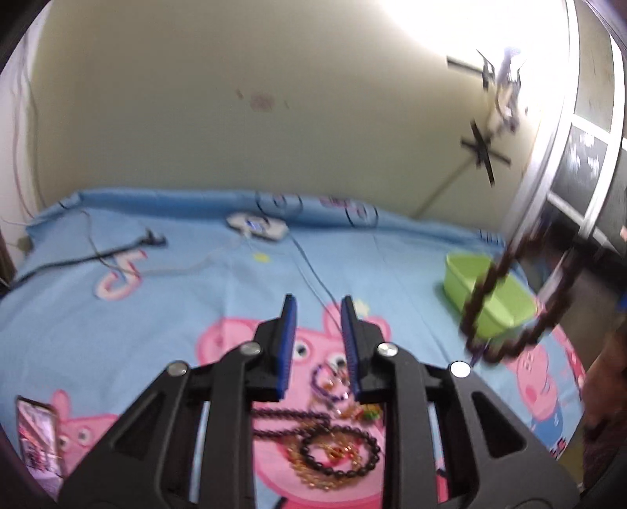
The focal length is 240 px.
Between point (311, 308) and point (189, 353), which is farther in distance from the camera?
point (311, 308)

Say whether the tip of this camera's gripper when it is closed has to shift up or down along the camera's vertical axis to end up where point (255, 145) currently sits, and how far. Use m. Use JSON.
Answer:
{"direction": "up", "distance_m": 0.206}

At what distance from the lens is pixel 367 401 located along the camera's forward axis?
0.065 m

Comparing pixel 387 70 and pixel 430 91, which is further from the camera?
pixel 430 91

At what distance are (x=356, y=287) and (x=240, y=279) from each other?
0.161m

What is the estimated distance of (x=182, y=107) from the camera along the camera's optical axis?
294 mm

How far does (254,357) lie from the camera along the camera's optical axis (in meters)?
0.073

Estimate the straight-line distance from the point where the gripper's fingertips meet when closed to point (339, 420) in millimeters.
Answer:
134

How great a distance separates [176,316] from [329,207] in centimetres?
31.0

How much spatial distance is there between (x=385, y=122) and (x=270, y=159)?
0.216 meters

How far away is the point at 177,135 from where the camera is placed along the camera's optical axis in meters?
0.320

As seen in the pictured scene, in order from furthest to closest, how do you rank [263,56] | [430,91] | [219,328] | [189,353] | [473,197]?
[473,197]
[430,91]
[263,56]
[219,328]
[189,353]

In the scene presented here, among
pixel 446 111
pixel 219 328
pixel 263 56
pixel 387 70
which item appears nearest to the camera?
pixel 219 328

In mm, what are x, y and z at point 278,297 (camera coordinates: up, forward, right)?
(-61, 292, -47)

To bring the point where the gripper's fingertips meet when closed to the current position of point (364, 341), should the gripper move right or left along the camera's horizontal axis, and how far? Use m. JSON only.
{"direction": "right", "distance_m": 0.019}

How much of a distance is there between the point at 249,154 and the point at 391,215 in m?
0.299

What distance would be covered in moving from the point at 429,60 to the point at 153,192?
563mm

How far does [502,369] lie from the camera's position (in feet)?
0.796

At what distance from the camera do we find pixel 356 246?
42.3cm

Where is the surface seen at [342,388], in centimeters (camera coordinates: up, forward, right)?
(-13.9, 20.9, 2.5)

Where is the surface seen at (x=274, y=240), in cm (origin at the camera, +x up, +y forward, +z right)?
(1.3, 38.7, -6.8)

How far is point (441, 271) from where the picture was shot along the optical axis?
428 mm

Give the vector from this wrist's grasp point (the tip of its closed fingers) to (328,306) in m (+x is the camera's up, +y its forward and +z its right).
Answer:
(-0.039, 0.168, 0.015)

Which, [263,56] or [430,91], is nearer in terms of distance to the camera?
[263,56]

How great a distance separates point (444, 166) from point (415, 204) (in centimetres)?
11.2

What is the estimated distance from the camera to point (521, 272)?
511mm

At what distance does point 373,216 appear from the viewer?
0.459 metres
